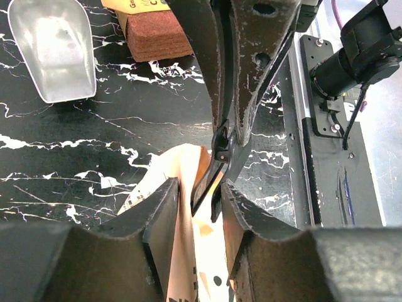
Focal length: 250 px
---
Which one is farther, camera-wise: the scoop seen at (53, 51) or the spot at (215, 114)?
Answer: The scoop seen at (53, 51)
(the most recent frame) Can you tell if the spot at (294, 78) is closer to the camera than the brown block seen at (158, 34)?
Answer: No
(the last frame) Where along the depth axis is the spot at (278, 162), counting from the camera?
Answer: 36.5 centimetres
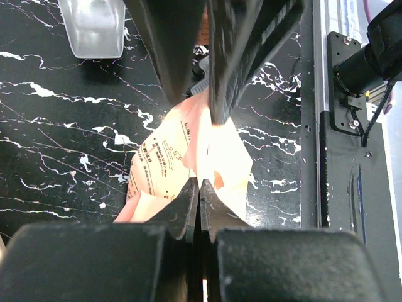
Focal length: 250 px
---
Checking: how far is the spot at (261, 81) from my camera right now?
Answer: 38.4 centimetres
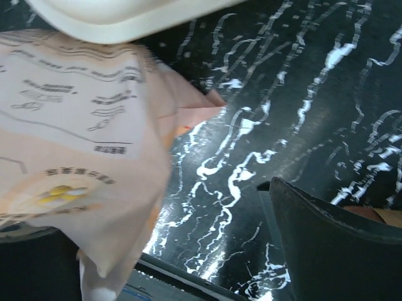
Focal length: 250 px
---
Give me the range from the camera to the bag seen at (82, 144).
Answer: 13.8 centimetres
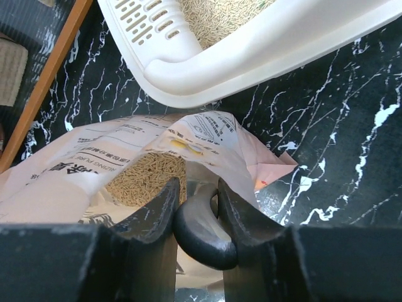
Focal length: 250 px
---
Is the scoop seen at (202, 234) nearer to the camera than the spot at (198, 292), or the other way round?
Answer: The scoop seen at (202, 234)
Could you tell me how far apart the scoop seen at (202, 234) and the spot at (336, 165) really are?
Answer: 24.3 centimetres
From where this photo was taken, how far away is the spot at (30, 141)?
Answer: 43.5 centimetres
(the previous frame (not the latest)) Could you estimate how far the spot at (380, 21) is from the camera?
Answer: 21.6 centimetres
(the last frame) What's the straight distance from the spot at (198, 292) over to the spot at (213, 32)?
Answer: 35.7 centimetres
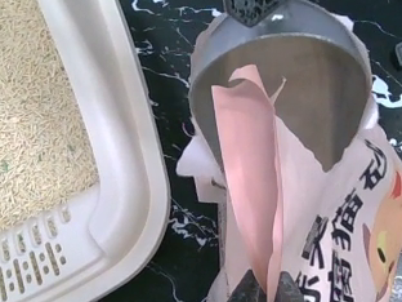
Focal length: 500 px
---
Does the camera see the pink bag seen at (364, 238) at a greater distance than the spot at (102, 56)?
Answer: No
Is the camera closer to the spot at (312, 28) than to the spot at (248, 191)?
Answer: No
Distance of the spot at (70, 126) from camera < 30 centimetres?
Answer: No
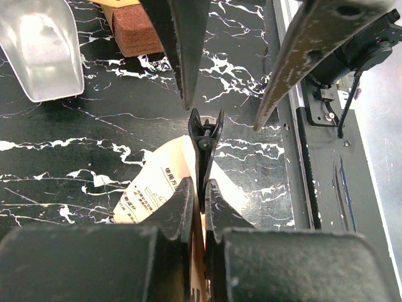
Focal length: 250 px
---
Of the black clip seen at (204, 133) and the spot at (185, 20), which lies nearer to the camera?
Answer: The spot at (185, 20)
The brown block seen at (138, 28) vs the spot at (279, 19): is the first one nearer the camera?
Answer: Yes
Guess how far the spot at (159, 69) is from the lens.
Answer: 34.2 centimetres
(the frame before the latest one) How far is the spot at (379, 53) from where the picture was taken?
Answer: 43.3 centimetres
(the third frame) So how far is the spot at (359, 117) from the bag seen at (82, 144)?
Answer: 26.0 centimetres
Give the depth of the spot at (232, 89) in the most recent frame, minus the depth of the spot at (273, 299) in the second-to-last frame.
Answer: 26.0 centimetres
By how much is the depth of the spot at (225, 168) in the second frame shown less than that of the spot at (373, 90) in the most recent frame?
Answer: 28.3 centimetres
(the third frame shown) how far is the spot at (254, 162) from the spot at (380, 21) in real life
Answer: 17.7 centimetres
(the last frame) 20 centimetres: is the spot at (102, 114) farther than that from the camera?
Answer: Yes
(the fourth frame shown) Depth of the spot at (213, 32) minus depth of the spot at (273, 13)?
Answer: 13.2 centimetres
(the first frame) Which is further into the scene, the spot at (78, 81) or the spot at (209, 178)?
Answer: The spot at (78, 81)
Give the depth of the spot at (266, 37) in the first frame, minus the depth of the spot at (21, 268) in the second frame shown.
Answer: 6.7 centimetres
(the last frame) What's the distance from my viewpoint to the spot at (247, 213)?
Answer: 32.3 centimetres
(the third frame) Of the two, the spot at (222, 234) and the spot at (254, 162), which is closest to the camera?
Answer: The spot at (254, 162)
